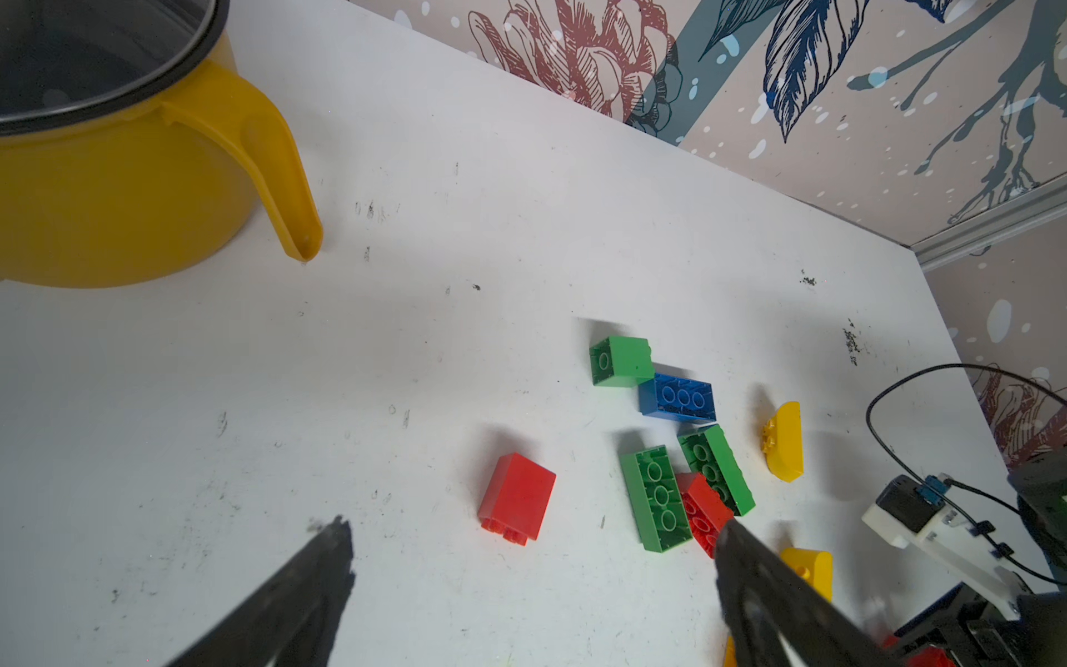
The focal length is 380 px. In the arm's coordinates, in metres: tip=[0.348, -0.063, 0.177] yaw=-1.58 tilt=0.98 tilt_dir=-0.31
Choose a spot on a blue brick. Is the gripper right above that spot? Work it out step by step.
Blue brick: pixel (672, 397)
Spot straight below the gripper: (425, 527)
Gap right in the image ≈ 0.190 m
Gap up in the image ≈ 0.090 m
Image right, in the arm's axes = (cos(yaw), sin(yaw)) = (cos(-1.58), sin(-1.58)) = (-0.009, -1.000)
Image up, in the arm's axes = (-sin(yaw), cos(yaw)) = (1.000, -0.009)
Move = gap right × image right + gap up × image up = 0.190 × (-0.009, -1.000) + 0.090 × (1.000, -0.009) = (0.088, -0.191) m
Target = tip + move = (0.348, -0.063) + (0.088, -0.191) = (0.436, -0.254) m
Length of the move = √(0.088² + (-0.191)²) = 0.210 m
Lined up (within 0.02 m)? 0.210 ≥ 0.02, so no
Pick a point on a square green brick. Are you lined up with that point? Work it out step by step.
Square green brick: pixel (620, 357)
Spot straight below the gripper: (425, 527)
Gap right in the image ≈ 0.132 m
Gap up in the image ≈ 0.110 m
Image right, in the arm's axes = (cos(yaw), sin(yaw)) = (cos(-1.58), sin(-1.58)) = (-0.009, -1.000)
Image up, in the arm's axes = (-sin(yaw), cos(yaw)) = (1.000, -0.009)
Move = gap right × image right + gap up × image up = 0.132 × (-0.009, -1.000) + 0.110 × (1.000, -0.009) = (0.109, -0.133) m
Target = tip + move = (0.348, -0.063) + (0.109, -0.133) = (0.457, -0.196) m
Length of the move = √(0.109² + (-0.133)²) = 0.172 m
Lined up (within 0.02 m)? 0.172 ≥ 0.02, so no
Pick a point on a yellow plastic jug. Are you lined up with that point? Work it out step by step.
Yellow plastic jug: pixel (135, 174)
Spot straight below the gripper: (425, 527)
Gap right in the image ≈ -0.148 m
Gap up in the image ≈ 0.127 m
Image right, in the arm's axes = (cos(yaw), sin(yaw)) = (cos(-1.58), sin(-1.58)) = (-0.009, -1.000)
Image up, in the arm's axes = (-sin(yaw), cos(yaw)) = (1.000, -0.009)
Move = gap right × image right + gap up × image up = -0.148 × (-0.009, -1.000) + 0.127 × (1.000, -0.009) = (0.128, 0.147) m
Target = tip + move = (0.348, -0.063) + (0.128, 0.147) = (0.476, 0.084) m
Length of the move = √(0.128² + 0.147²) = 0.195 m
Lined up (within 0.02 m)? 0.195 ≥ 0.02, so no
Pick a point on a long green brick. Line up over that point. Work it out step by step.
Long green brick: pixel (646, 466)
Spot straight below the gripper: (425, 527)
Gap right in the image ≈ 0.156 m
Gap up in the image ≈ 0.036 m
Image right, in the arm's axes = (cos(yaw), sin(yaw)) = (cos(-1.58), sin(-1.58)) = (-0.009, -1.000)
Image up, in the arm's axes = (-sin(yaw), cos(yaw)) = (1.000, -0.009)
Move = gap right × image right + gap up × image up = 0.156 × (-0.009, -1.000) + 0.036 × (1.000, -0.009) = (0.035, -0.156) m
Target = tip + move = (0.348, -0.063) + (0.035, -0.156) = (0.383, -0.219) m
Length of the move = √(0.035² + (-0.156)²) = 0.160 m
Lined up already (within 0.02 m)? 0.160 ≥ 0.02, so no
